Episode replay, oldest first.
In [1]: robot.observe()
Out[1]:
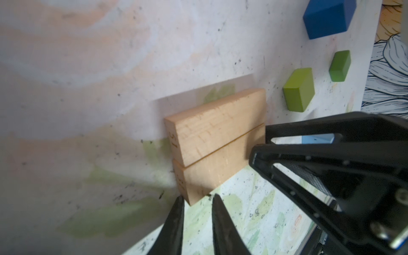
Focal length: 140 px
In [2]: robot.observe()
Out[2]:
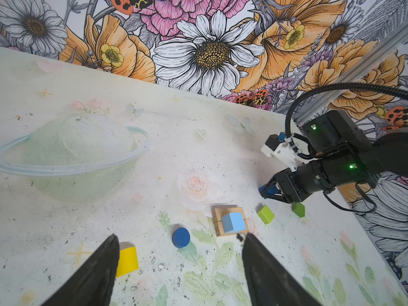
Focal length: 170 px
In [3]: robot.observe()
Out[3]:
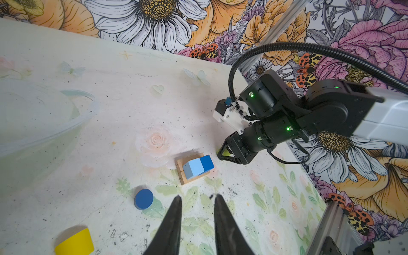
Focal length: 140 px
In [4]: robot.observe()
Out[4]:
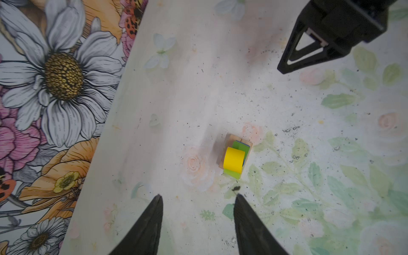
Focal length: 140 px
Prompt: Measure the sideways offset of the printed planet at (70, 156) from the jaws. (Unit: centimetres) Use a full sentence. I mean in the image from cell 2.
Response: The left/right gap between the gripper fingers and the printed planet at (70, 156) measures 20.8 centimetres to the left.

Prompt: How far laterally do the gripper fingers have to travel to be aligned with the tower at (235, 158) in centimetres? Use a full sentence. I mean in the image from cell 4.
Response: The side offset from the fingertips to the tower at (235, 158) works out to 6.1 centimetres to the right.

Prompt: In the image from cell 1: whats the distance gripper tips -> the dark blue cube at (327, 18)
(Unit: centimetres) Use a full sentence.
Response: The gap between the jaw tips and the dark blue cube at (327, 18) is about 19.3 centimetres.

